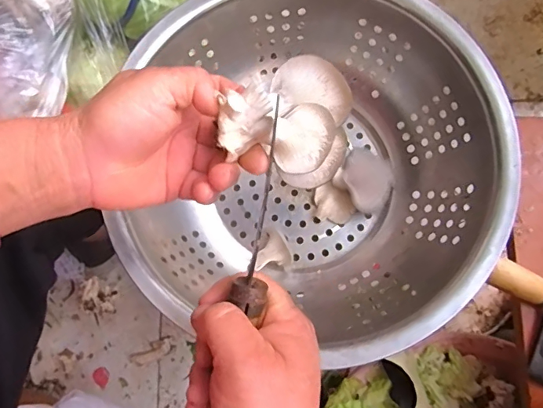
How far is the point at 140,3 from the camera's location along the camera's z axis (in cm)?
61.1

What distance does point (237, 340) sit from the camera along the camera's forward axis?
238 mm

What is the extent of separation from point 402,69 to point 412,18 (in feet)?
0.19

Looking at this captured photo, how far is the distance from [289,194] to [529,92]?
21.70 inches

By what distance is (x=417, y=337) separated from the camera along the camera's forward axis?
363 millimetres

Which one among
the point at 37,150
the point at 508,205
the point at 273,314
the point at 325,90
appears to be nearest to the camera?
the point at 37,150

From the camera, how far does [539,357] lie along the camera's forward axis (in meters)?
0.45

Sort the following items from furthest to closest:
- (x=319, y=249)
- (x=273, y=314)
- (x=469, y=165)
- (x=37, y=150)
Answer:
(x=319, y=249), (x=469, y=165), (x=273, y=314), (x=37, y=150)

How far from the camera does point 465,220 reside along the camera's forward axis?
41.6cm

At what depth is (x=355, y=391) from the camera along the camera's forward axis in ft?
1.76

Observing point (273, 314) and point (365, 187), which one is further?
point (365, 187)

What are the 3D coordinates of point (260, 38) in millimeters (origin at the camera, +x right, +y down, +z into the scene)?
(-12, -178, 475)

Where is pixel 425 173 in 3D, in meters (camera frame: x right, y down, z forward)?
(0.163, -0.033, 0.480)

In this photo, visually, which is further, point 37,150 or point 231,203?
point 231,203

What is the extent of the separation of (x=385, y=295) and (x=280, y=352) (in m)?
0.22

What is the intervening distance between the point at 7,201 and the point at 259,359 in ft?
0.53

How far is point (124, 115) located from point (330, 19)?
0.976 feet

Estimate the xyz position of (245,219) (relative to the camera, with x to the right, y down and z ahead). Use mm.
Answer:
(-29, 17, 499)

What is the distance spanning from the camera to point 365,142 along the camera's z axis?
0.51 meters

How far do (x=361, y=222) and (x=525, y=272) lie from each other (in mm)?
165

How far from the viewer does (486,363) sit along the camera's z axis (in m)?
0.57

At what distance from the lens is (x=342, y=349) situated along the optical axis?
0.37 meters

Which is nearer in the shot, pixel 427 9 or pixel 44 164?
pixel 44 164
